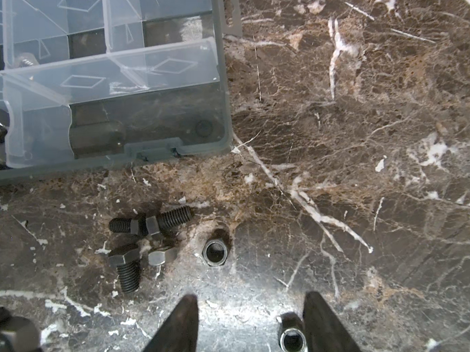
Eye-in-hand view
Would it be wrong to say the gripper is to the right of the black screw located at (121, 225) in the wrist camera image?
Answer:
no
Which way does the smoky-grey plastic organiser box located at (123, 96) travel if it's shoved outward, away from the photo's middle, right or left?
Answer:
left
